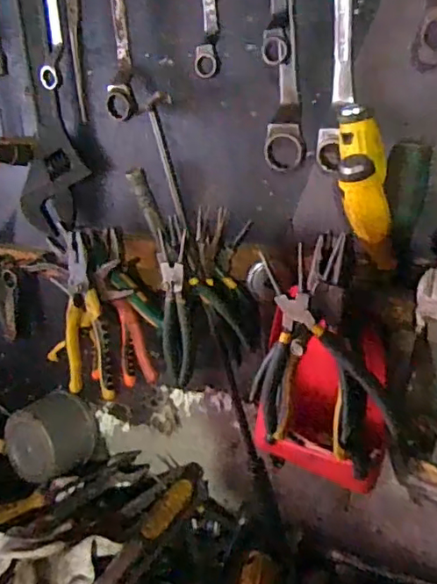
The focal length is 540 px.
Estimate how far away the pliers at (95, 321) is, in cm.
63.4
